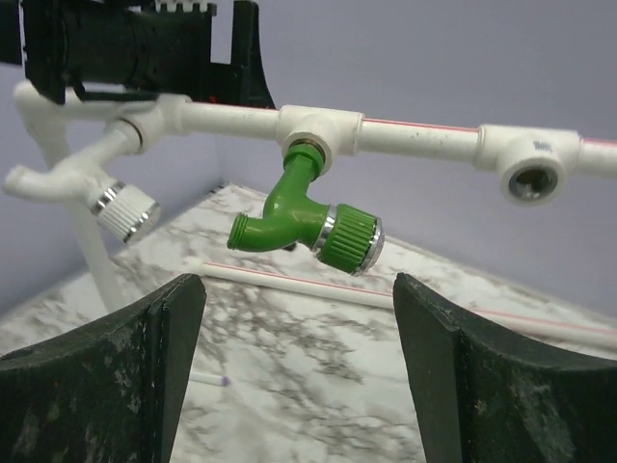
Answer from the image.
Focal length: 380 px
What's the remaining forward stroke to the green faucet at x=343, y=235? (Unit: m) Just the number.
0.051

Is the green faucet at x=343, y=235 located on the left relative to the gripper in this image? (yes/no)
No

